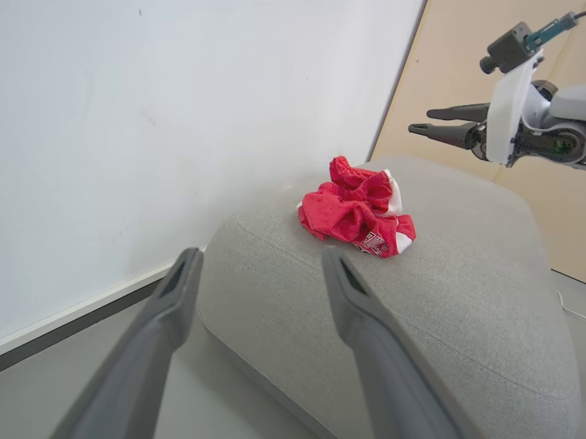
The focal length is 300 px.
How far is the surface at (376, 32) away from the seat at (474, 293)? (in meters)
about 1.047 m
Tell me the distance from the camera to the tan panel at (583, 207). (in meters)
about 1.284 m
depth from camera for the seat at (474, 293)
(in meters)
about 0.419 m
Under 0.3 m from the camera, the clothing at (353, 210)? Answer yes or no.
no
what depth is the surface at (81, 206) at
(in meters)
about 0.477 m
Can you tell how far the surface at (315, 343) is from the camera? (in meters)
about 0.412 m
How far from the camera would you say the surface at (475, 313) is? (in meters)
about 0.392 m
